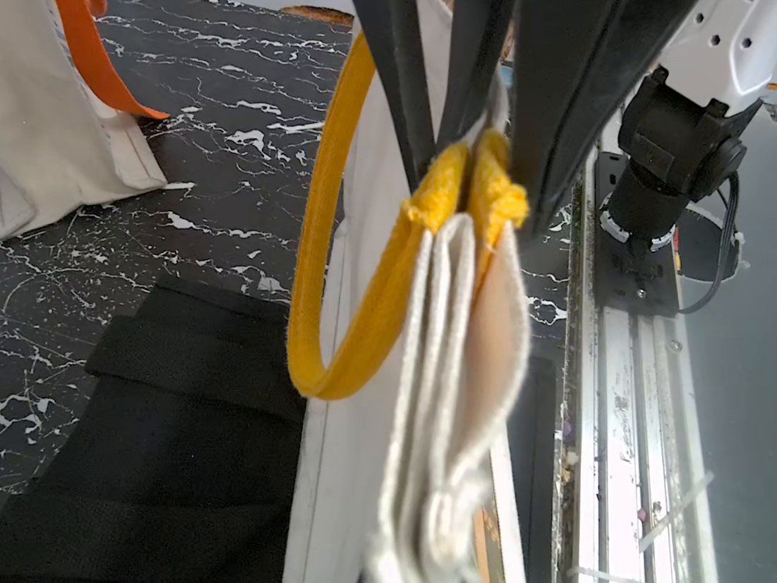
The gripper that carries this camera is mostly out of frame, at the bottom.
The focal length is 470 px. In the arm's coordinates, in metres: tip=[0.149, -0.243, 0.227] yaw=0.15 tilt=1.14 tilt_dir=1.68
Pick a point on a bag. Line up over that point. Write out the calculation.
Bag: at (433, 437)
Spot straight below the gripper: (414, 568)
Gap right in the picture ≈ 0.001 m
Gap up in the picture ≈ 0.012 m
Picture right, in the arm's axes = (cos(yaw), sin(yaw)) = (cos(0.15), sin(0.15)) = (0.989, 0.149)
Picture up, in the arm's axes = (-sin(yaw), cos(yaw)) = (-0.149, 0.989)
Move = gap right · picture right + gap up · picture up = 0.001 · (0.989, 0.149) + 0.012 · (-0.149, 0.989) = (-0.001, 0.012) m
Target = tip + move = (0.149, -0.243) + (-0.001, 0.012) = (0.148, -0.231) m
Length of the move = √((-0.001)² + 0.012²) = 0.012 m
Already lined up (within 0.02 m)? 0.012 < 0.02, so yes
